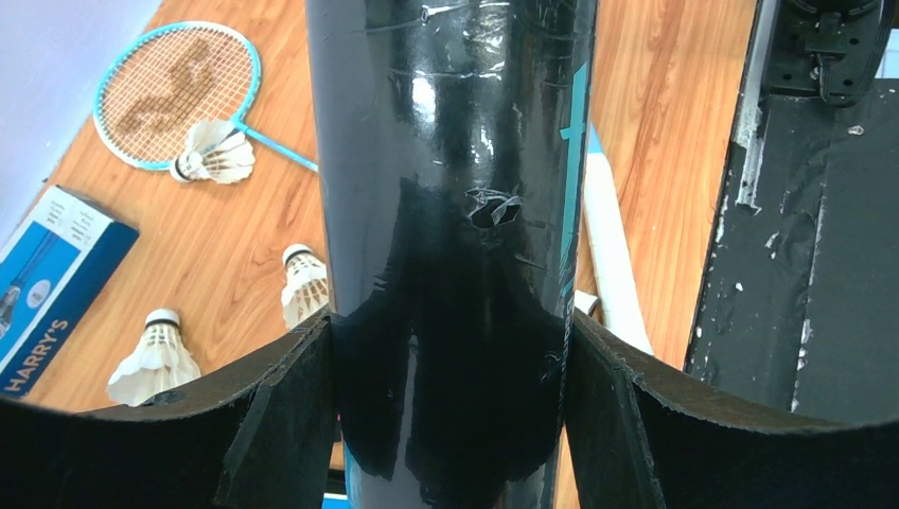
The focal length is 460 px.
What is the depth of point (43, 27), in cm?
52.2
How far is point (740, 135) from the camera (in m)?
0.360
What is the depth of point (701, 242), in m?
0.340
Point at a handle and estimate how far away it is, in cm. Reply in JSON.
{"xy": [242, 126], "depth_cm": 47.9}
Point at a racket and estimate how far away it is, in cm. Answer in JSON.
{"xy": [179, 82], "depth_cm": 53.5}
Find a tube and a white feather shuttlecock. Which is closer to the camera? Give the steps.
Tube: at (451, 80), depth: about 8.1 cm
White feather shuttlecock: at (304, 296), depth: about 34.7 cm
Compare the depths: 8.1 < 34.7
Answer: tube
